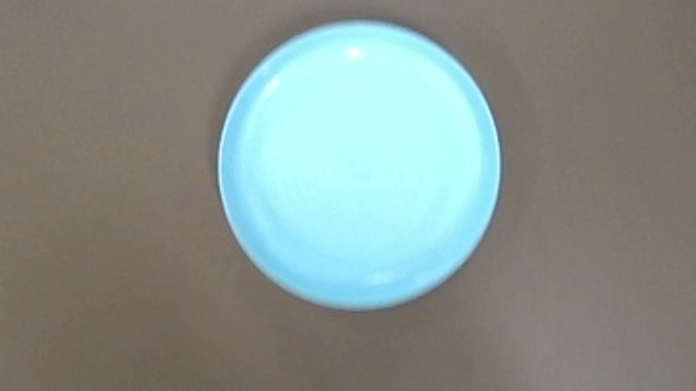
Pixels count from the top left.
Can I get the width of the light blue plate seen at <360, 156> (m)?

0.185 metres

